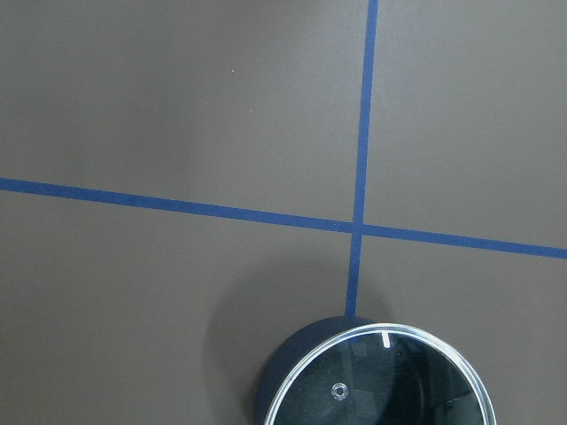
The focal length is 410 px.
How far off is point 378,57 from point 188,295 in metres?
0.292

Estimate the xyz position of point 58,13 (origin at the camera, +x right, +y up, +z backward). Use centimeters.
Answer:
(-19.8, 17.7, -36.0)

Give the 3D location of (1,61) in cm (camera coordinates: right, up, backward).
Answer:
(-24.1, 13.1, -34.9)

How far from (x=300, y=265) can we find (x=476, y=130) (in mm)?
227

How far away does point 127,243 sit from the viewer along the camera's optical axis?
0.353 m

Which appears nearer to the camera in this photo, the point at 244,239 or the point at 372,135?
the point at 244,239

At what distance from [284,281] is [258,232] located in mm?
50

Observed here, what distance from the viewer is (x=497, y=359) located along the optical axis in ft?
1.314

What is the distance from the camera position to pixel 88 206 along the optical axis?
1.149ft

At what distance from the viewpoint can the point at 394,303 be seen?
1.274 ft

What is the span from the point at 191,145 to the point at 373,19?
22.1cm

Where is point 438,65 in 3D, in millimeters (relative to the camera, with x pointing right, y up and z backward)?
(157, 152, -418)

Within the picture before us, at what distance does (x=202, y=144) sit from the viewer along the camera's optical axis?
0.371 metres

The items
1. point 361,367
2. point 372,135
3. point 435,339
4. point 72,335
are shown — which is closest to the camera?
point 435,339

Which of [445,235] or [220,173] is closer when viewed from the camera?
[220,173]

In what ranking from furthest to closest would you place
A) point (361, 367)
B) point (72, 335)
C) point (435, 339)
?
point (361, 367) → point (72, 335) → point (435, 339)

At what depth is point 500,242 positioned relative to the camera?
41.2 centimetres

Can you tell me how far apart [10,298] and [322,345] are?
0.255 m

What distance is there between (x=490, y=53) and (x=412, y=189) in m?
0.172

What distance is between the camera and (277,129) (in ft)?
1.260

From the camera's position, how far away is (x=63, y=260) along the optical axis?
13.50 inches

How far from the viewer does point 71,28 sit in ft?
1.183
